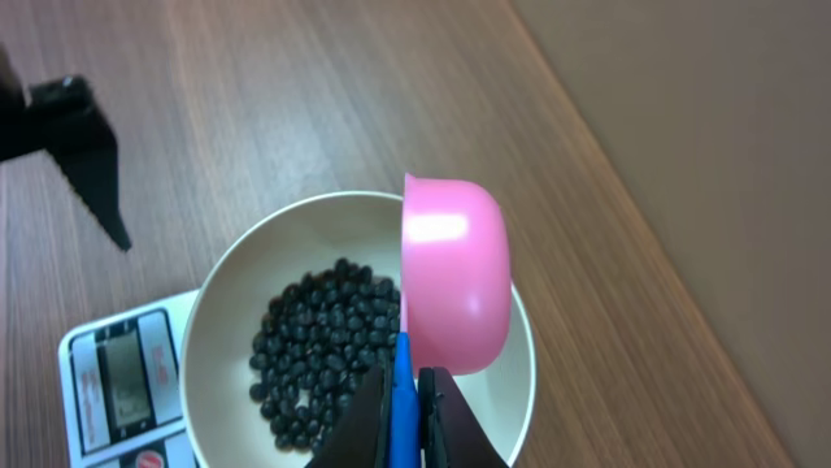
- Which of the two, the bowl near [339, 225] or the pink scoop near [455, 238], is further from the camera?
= bowl
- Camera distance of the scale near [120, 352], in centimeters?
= 25
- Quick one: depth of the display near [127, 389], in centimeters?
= 24
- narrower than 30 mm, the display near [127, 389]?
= yes
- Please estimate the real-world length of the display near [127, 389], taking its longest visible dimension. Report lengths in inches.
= 2
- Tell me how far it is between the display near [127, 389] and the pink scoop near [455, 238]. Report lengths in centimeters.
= 23
